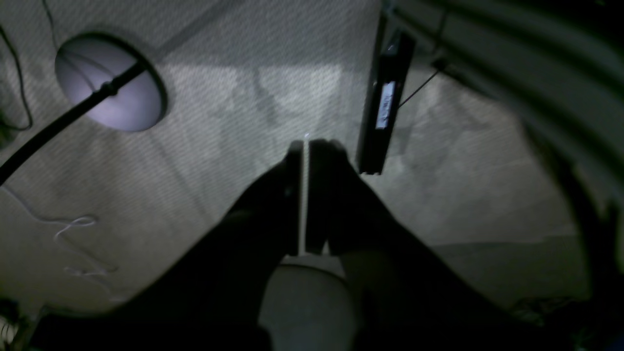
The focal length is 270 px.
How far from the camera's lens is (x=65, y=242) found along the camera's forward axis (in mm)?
1023

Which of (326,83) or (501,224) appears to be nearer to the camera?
(326,83)

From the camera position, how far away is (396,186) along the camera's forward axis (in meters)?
0.77

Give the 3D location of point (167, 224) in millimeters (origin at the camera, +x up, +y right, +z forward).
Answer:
(-163, -528, 933)

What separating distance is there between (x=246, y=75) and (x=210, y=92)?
101 mm

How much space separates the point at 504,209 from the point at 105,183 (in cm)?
123.6

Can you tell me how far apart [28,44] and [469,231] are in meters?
1.27

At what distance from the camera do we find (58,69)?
0.58m

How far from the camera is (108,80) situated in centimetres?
59.0

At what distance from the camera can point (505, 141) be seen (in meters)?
0.66

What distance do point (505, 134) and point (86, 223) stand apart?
136.1 cm

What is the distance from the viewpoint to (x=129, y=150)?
29.12 inches

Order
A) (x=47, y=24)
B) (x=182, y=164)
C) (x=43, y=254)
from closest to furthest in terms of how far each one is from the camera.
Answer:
(x=47, y=24) → (x=182, y=164) → (x=43, y=254)

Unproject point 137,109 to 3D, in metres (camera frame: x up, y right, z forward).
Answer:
(0.166, -0.436, 0.638)

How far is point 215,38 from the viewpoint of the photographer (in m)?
0.55

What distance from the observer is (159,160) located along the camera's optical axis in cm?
75.6

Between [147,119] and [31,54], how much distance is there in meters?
0.27

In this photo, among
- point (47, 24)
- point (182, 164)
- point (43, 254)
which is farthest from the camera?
point (43, 254)

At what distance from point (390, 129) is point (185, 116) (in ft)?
1.67

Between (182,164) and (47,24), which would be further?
(182,164)

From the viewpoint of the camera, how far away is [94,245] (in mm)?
1030

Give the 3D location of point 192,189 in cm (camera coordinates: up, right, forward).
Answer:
(-3.6, -39.0, 82.5)
